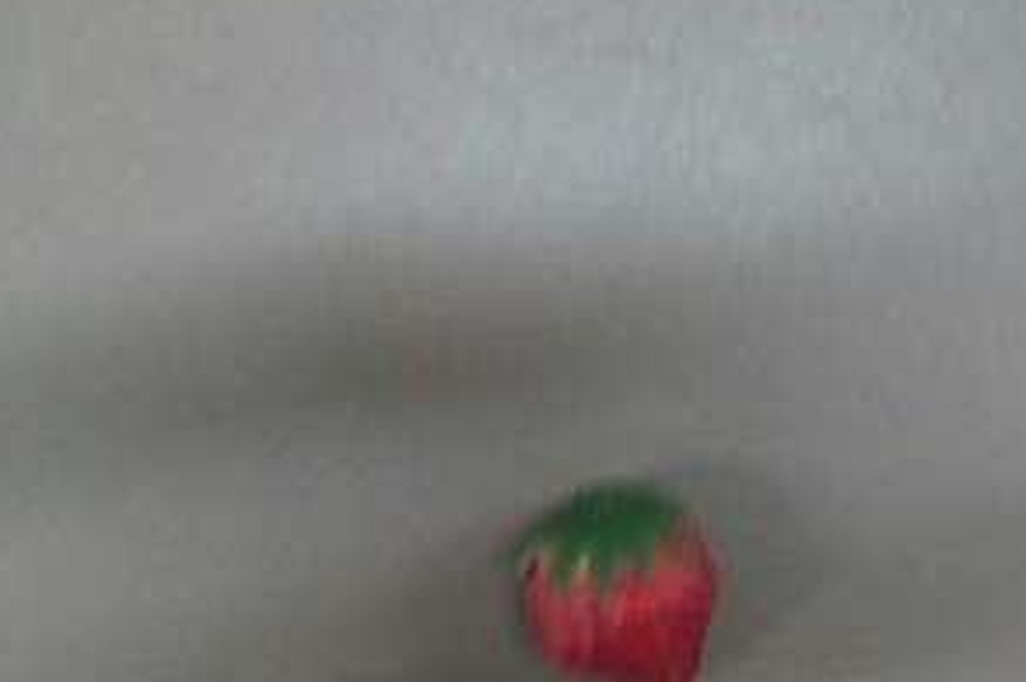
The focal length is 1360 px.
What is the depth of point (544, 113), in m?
0.231
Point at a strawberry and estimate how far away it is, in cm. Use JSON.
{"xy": [621, 571], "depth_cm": 22.9}
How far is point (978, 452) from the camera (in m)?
0.245
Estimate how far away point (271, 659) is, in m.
0.243
